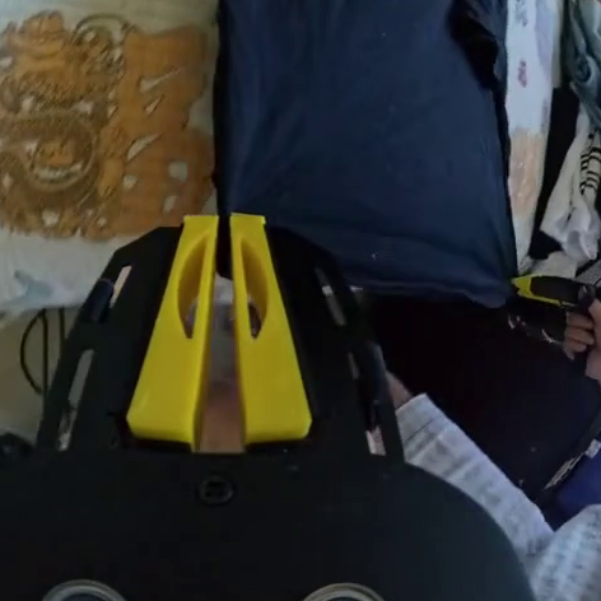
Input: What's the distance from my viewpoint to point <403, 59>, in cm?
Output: approximately 28.0 cm
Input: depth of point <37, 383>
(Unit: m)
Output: approximately 0.683 m
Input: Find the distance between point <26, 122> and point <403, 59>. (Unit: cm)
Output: approximately 32.2 cm
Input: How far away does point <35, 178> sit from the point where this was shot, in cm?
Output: approximately 16.9 cm
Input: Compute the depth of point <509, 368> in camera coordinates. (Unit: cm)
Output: approximately 73.8 cm
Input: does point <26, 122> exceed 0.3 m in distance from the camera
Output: no
